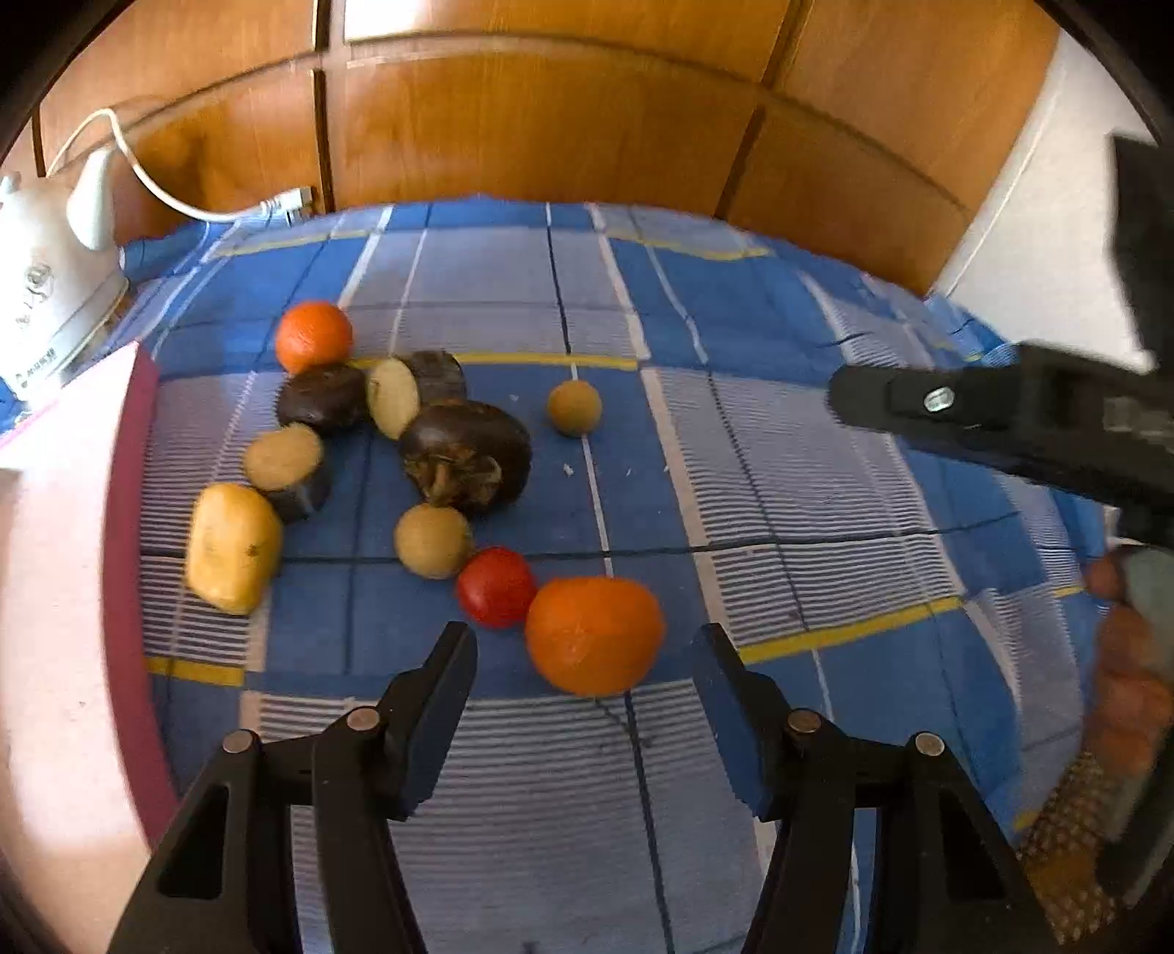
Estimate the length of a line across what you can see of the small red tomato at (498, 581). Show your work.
Real size ~ 2.5 cm
Edge pixels: (479, 621), (514, 552)
Apparent size = sqrt((514 - 479)**2 + (621 - 552)**2) = 77 px
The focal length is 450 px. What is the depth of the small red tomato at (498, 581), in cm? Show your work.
Distance = focal length * real size / apparent size = 450 * 2.5 / 77 = 14.6 cm
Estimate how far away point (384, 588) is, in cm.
14.9
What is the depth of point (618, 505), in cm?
18.6
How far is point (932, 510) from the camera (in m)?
0.228
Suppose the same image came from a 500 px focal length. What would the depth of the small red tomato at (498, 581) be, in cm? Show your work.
Distance = focal length * real size / apparent size = 500 * 2.5 / 77 = 16.2 cm
